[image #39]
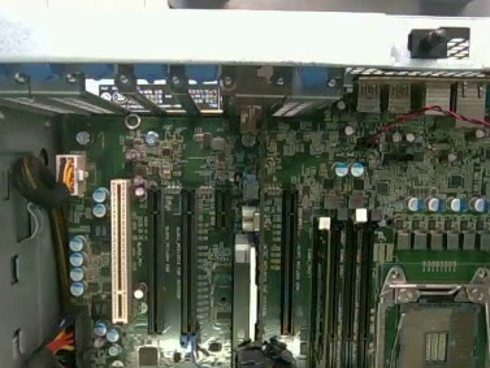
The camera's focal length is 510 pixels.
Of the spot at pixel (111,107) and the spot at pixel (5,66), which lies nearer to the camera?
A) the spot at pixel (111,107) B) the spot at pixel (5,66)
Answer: B) the spot at pixel (5,66)
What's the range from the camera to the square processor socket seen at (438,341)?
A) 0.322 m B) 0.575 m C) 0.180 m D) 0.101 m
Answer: A) 0.322 m
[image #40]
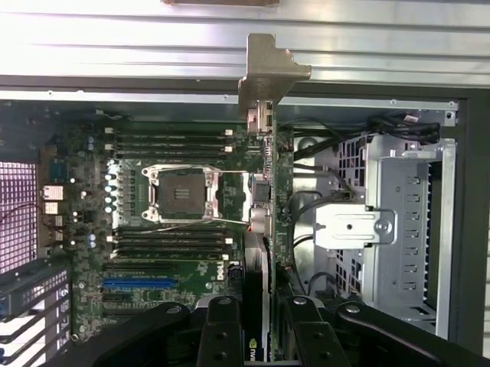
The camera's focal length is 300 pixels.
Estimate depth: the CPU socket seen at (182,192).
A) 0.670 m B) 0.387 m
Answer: B) 0.387 m
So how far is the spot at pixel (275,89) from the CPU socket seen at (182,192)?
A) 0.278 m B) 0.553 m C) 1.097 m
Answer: A) 0.278 m
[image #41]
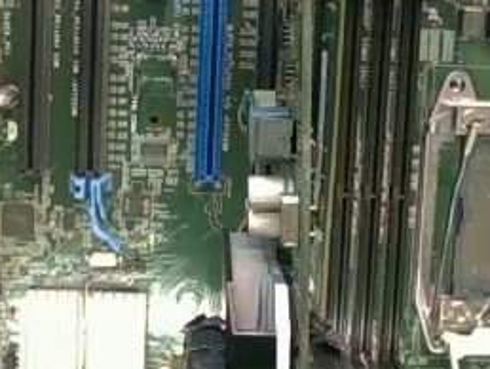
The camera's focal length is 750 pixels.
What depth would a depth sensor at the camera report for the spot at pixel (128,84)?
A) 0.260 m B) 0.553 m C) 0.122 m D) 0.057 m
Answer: A) 0.260 m
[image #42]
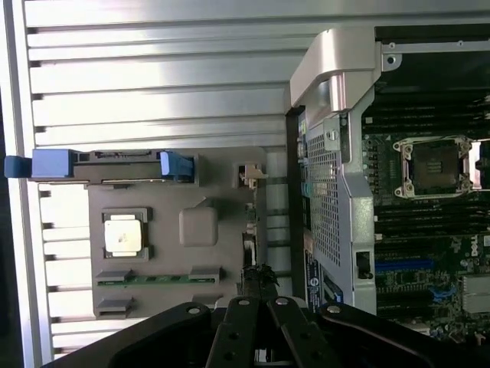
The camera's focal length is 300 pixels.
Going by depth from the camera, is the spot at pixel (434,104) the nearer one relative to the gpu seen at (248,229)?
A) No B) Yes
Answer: A) No
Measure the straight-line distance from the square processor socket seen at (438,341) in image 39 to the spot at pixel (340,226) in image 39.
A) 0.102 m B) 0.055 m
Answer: A) 0.102 m
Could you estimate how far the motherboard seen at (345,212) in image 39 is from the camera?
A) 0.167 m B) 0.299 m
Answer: B) 0.299 m
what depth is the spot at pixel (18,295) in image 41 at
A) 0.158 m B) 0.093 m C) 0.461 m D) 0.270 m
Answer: D) 0.270 m
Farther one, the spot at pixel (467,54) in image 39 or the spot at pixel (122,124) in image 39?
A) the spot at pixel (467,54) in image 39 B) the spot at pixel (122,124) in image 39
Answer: B) the spot at pixel (122,124) in image 39
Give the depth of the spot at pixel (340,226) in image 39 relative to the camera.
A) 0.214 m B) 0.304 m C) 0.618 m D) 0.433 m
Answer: B) 0.304 m
